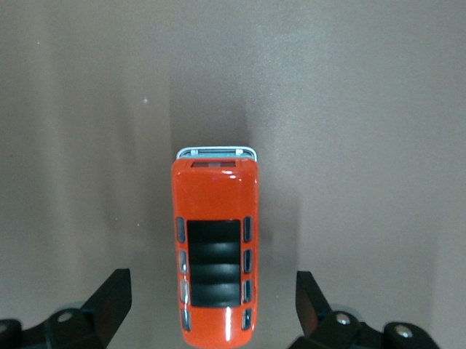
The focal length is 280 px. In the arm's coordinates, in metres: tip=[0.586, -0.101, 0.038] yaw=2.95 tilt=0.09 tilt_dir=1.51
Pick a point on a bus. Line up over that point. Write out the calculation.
Bus: at (216, 262)
Where the gripper would land: (216, 278)
Error right in the image ≈ 0.001 m
Error up in the image ≈ 0.020 m
Image right, in the arm's axes = (cos(yaw), sin(yaw)) = (cos(2.95), sin(2.95)) = (-0.982, 0.190)
Image up, in the arm's axes = (-sin(yaw), cos(yaw)) = (-0.190, -0.982)
Move = error right × image right + error up × image up = 0.001 × (-0.982, 0.190) + 0.020 × (-0.190, -0.982) = (-0.005, -0.019) m
Target = tip + move = (0.586, -0.101) + (-0.005, -0.019) = (0.581, -0.120) m
Length of the move = √((-0.005)² + (-0.019)²) = 0.01965 m
Lined up before moving (within 0.02 m)? 0.01965 < 0.02, so yes
